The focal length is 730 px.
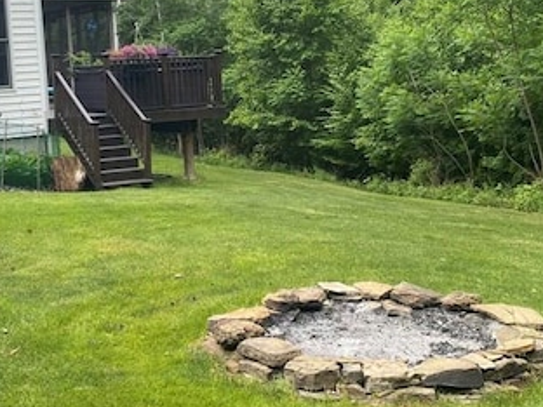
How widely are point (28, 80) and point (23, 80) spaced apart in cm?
8

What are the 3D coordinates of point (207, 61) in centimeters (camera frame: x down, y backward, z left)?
(-238, -1211, 107)

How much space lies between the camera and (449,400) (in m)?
3.78

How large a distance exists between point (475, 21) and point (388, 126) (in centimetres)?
305

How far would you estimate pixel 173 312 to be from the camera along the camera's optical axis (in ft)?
16.0

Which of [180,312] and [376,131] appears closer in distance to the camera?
[180,312]

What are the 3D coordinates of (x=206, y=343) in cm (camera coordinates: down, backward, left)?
(81, -434, 38)

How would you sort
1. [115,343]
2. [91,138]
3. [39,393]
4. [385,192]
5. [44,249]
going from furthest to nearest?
1. [385,192]
2. [91,138]
3. [44,249]
4. [115,343]
5. [39,393]

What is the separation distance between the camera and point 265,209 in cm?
931

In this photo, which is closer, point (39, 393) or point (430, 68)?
point (39, 393)

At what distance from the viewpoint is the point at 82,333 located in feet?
14.7

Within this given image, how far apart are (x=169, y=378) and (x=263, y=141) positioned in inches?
613

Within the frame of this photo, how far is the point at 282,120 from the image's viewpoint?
1791 centimetres

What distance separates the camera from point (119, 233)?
692cm

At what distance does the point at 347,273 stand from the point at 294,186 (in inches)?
318

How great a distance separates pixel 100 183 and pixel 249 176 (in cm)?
561

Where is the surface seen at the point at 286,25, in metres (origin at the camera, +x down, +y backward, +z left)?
(-4.46, -18.03, -0.37)

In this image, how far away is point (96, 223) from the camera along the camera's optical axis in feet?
24.0

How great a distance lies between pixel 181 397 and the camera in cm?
369

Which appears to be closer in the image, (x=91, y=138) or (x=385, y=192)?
(x=91, y=138)

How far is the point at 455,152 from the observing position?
599 inches

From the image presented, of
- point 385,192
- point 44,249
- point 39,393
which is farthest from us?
point 385,192

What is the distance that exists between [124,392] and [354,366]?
1.18 metres
